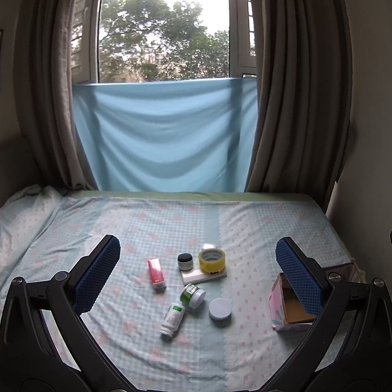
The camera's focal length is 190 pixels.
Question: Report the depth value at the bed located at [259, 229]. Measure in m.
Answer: 0.789 m.

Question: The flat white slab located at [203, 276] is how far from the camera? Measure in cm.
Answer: 60.1 cm.

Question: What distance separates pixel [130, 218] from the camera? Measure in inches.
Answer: 34.1 in.

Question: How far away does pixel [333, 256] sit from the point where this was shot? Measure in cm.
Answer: 60.2 cm.

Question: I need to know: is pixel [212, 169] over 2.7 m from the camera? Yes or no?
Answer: No.

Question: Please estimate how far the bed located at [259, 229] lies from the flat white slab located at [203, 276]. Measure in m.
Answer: 0.342 m.

